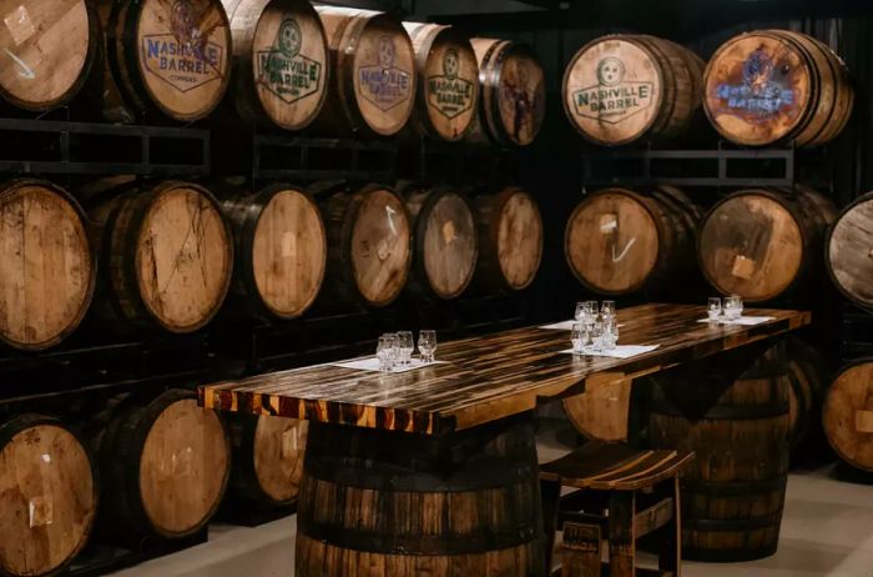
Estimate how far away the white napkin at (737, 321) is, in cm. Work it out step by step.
Edge pixels: (697, 321), (773, 321)
True span ≈ 36.2 cm
Apparent span = 773 − 697 = 76 px
Focal length ≈ 1310 px
Distance = focal length × true span ÷ apparent span = 1310 × 36.2 ÷ 76 = 624.0 cm
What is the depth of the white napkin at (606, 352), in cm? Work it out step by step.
Edge pixels: (561, 351), (654, 350)
True span ≈ 36.2 cm
Apparent span = √((654 − 561)² + (351 − 350)²) = 93 px
Distance = focal length × true span ÷ apparent span = 1310 × 36.2 ÷ 93 = 509.9 cm
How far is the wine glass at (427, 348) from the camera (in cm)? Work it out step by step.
Edge pixels: (427, 329), (427, 363)
True span ≈ 12.0 cm
Apparent span = 363 − 329 = 34 px
Distance = focal length × true span ÷ apparent span = 1310 × 12.0 ÷ 34 = 462.4 cm
